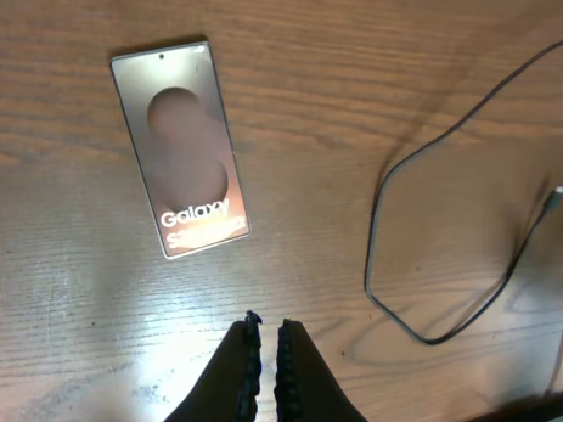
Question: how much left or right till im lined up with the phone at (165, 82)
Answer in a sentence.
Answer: I need to move sideways to line up with the phone at (165, 82), and the move is 0.079 m to the left.

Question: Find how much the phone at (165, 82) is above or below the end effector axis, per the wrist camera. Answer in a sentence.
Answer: The up/down offset of the phone at (165, 82) from the tool axis, in the tool frame, is 0.024 m up.

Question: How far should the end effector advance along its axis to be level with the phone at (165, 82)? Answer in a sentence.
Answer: The forward offset of the phone at (165, 82) from the gripper's fingertips along the tool axis is 0.237 m.

